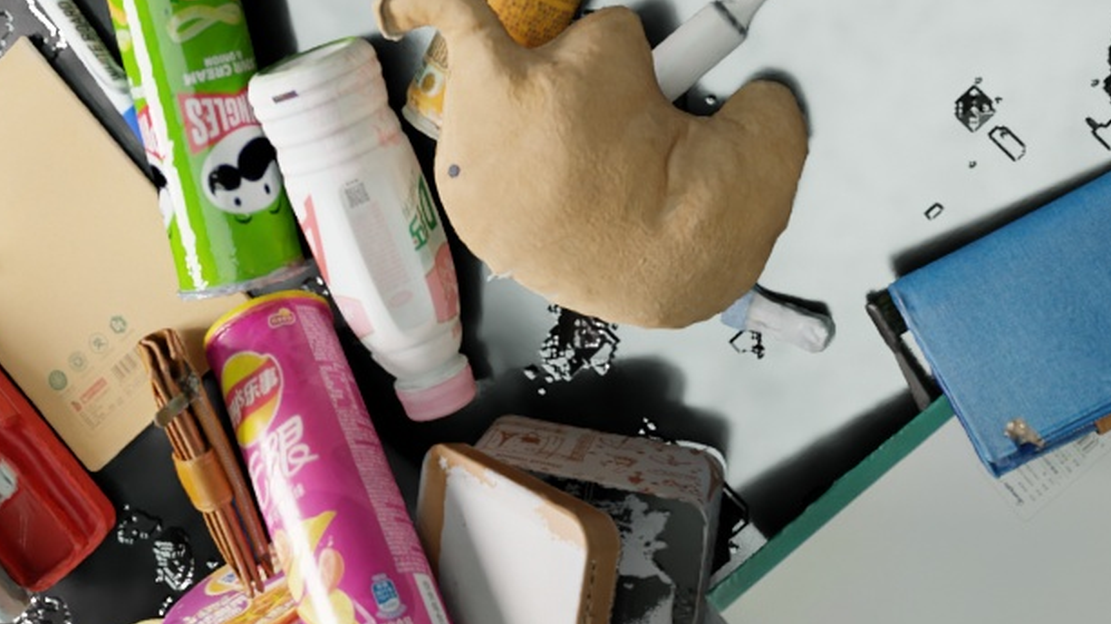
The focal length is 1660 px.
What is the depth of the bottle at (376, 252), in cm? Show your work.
Endpoints: (301, 53), (449, 415)
Physical size ≈ 19.9 cm
Apparent size = sqrt((449 - 301)^2 + (415 - 53)^2) = 391 px
Distance = focal length * physical size / apparent size = 1660 * 19.9 / 391 = 84.5 cm
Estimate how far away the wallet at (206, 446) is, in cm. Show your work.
Endpoints: (154, 331), (257, 591)
Physical size ≈ 14.7 cm
Apparent size = sqrt((257 - 154)^2 + (591 - 331)^2) = 280 px
Distance = focal length * physical size / apparent size = 1660 * 14.7 / 280 = 87.2 cm
